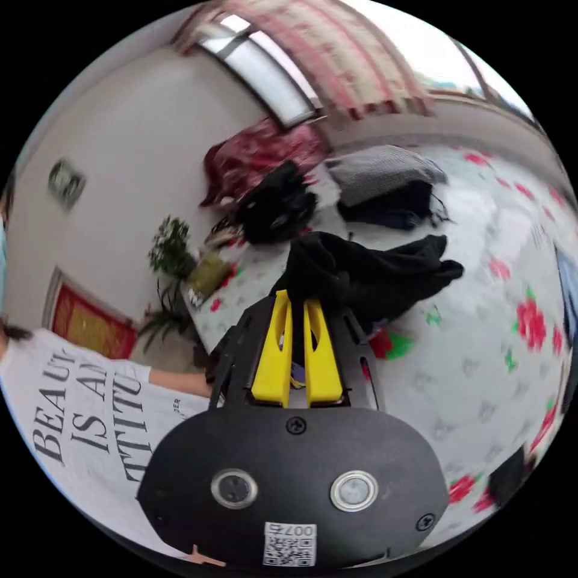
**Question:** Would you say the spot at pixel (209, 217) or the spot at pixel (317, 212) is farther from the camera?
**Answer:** spot at pixel (209, 217)

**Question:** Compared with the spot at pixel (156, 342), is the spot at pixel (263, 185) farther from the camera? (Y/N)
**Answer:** N

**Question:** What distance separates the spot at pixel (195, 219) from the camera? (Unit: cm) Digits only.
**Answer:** 147

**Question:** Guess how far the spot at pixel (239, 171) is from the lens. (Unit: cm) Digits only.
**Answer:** 118

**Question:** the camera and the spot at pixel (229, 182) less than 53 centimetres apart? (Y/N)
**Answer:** N

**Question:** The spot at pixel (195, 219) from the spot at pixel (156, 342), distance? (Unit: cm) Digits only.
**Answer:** 140

